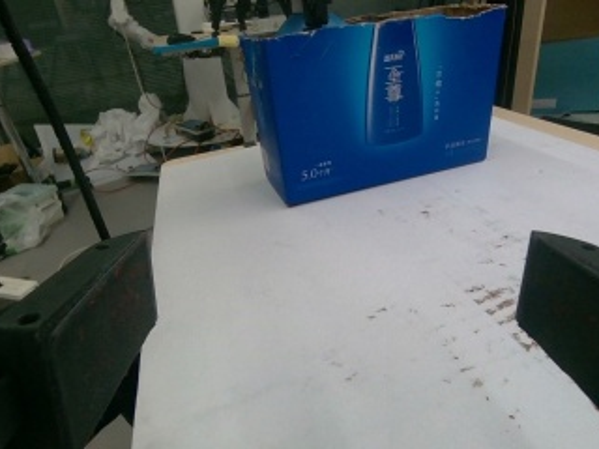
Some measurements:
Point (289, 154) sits 403 millimeters from the camera.
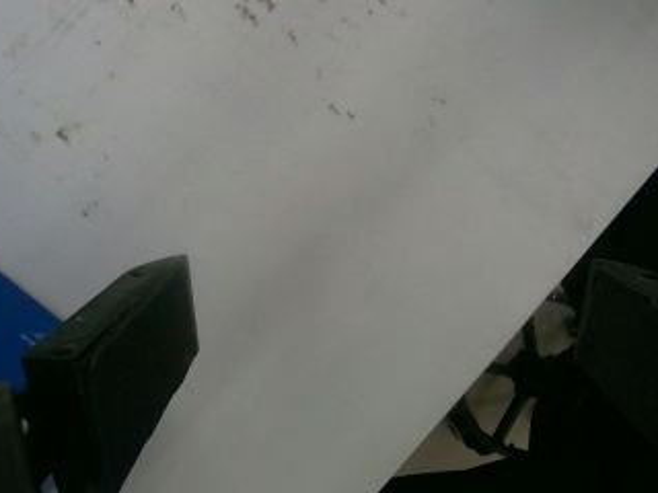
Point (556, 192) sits 255 millimeters from the camera.
